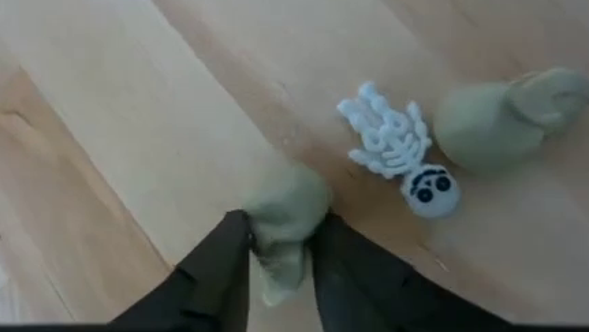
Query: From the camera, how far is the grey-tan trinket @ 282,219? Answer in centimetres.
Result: 10.3 centimetres
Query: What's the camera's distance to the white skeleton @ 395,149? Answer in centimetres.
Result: 10.5 centimetres
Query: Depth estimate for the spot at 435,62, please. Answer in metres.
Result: 0.115 metres
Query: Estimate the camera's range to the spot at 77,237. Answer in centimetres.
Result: 12.2 centimetres
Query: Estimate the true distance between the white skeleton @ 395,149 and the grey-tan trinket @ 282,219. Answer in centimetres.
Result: 3.1 centimetres
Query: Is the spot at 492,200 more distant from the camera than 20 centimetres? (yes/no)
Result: no
